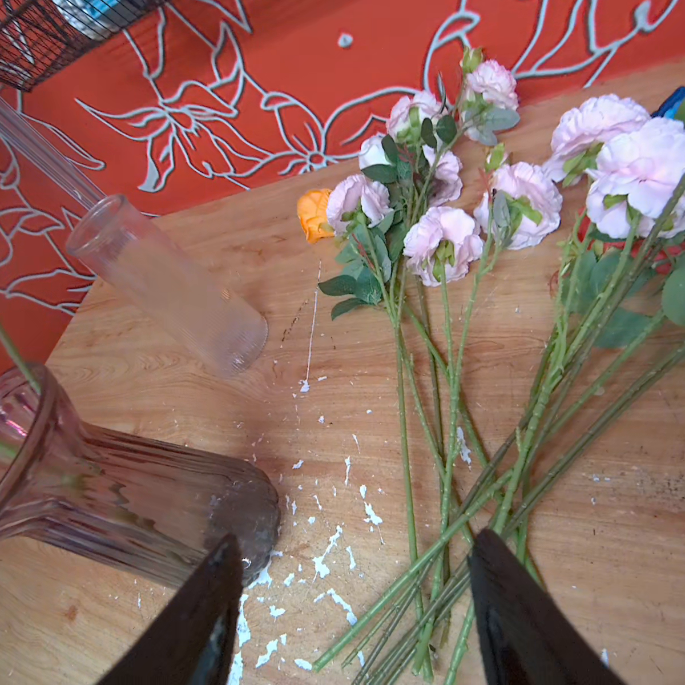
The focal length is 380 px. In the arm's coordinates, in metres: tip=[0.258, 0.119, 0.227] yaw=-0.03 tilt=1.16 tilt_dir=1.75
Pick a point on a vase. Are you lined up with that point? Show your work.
Vase: at (137, 503)
Where the gripper would land if lowered straight down: (495, 603)
Error right in the image ≈ -0.188 m
Error up in the image ≈ 0.049 m
Image right, in the arm's axes = (cos(yaw), sin(yaw)) = (cos(-0.03), sin(-0.03)) = (1.000, -0.030)
Image up, in the arm's axes = (-sin(yaw), cos(yaw)) = (0.030, 1.000)
Move = error right · image right + error up · image up = -0.188 · (1.000, -0.030) + 0.049 · (0.030, 1.000) = (-0.187, 0.055) m
Target = tip + move = (0.258, 0.119) + (-0.187, 0.055) = (0.071, 0.174) m
Distance to move = √((-0.187)² + 0.055²) = 0.195 m
Lined up (within 0.02 m)? 0.195 ≥ 0.02, so no
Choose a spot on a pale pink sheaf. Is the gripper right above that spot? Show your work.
Pale pink sheaf: at (643, 160)
Where the gripper would land if lowered straight down: (495, 603)
Error right in the image ≈ 0.159 m
Error up in the image ≈ 0.216 m
Image right, in the arm's axes = (cos(yaw), sin(yaw)) = (cos(-0.03), sin(-0.03)) = (1.000, -0.030)
Image up, in the arm's axes = (-sin(yaw), cos(yaw)) = (0.030, 1.000)
Move = error right · image right + error up · image up = 0.159 · (1.000, -0.030) + 0.216 · (0.030, 1.000) = (0.165, 0.211) m
Target = tip + move = (0.258, 0.119) + (0.165, 0.211) = (0.423, 0.330) m
Distance to move = √(0.165² + 0.211²) = 0.268 m
Lined up (within 0.02 m)? 0.268 ≥ 0.02, so no
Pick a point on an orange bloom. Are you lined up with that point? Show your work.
Orange bloom: at (312, 203)
Where the gripper would land if lowered straight down: (495, 603)
Error right in the image ≈ -0.128 m
Error up in the image ≈ 0.396 m
Image right, in the arm's axes = (cos(yaw), sin(yaw)) = (cos(-0.03), sin(-0.03)) = (1.000, -0.030)
Image up, in the arm's axes = (-sin(yaw), cos(yaw)) = (0.030, 1.000)
Move = error right · image right + error up · image up = -0.128 · (1.000, -0.030) + 0.396 · (0.030, 1.000) = (-0.116, 0.400) m
Target = tip + move = (0.258, 0.119) + (-0.116, 0.400) = (0.142, 0.519) m
Distance to move = √((-0.116)² + 0.400²) = 0.416 m
Lined up (within 0.02 m)? 0.416 ≥ 0.02, so no
